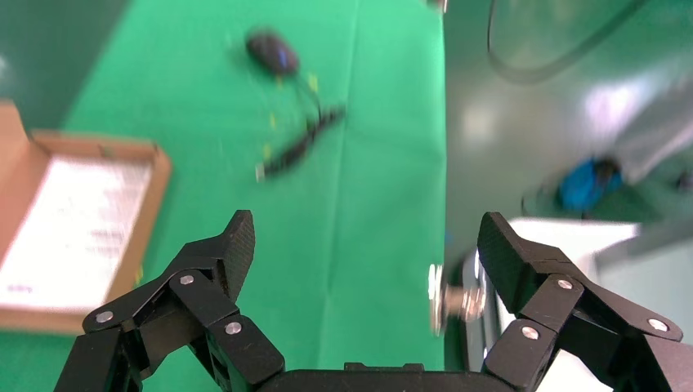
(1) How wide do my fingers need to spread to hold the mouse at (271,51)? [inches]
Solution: around 2.3 in
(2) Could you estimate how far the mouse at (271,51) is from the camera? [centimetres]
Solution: around 58.1 cm
